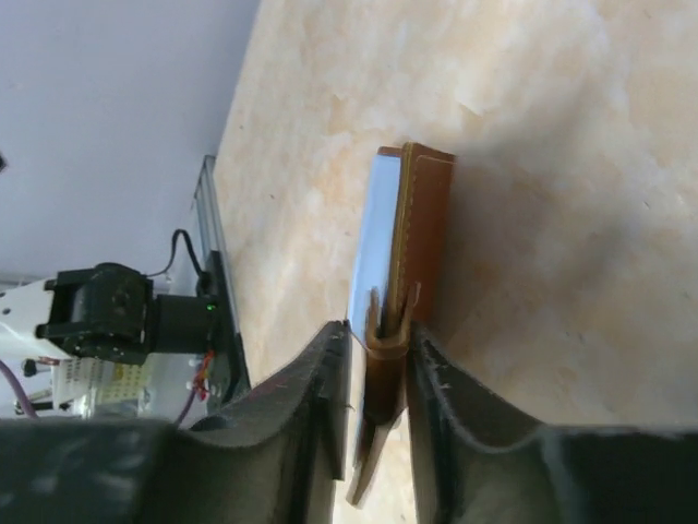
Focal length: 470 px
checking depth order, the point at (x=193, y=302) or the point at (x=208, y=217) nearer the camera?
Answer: the point at (x=193, y=302)
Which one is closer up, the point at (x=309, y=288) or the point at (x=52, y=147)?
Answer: the point at (x=309, y=288)
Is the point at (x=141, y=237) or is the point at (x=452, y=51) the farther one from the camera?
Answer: the point at (x=141, y=237)
